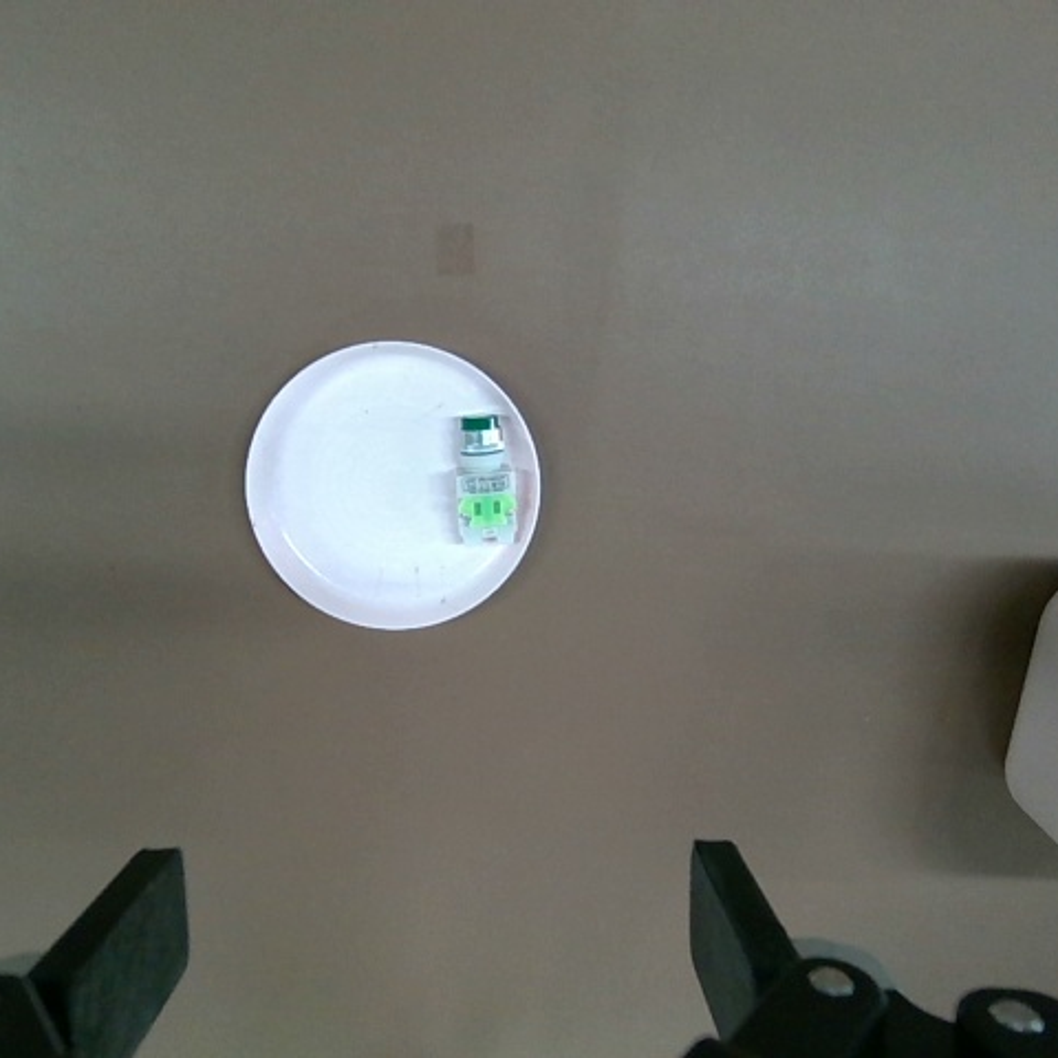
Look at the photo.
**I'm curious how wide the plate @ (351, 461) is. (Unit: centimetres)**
18.6

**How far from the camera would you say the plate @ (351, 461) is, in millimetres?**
547

